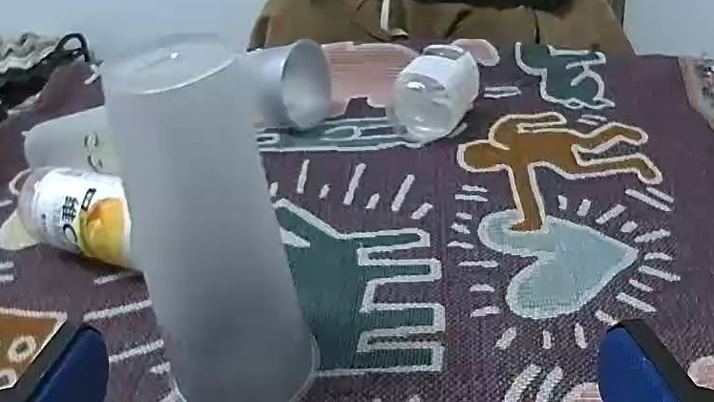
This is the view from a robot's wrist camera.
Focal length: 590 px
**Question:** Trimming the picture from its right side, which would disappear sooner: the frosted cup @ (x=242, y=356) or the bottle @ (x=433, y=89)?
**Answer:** The bottle.

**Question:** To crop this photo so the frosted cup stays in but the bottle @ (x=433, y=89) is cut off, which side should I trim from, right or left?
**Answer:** Right.

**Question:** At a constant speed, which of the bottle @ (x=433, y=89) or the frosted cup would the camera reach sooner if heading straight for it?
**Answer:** The frosted cup.

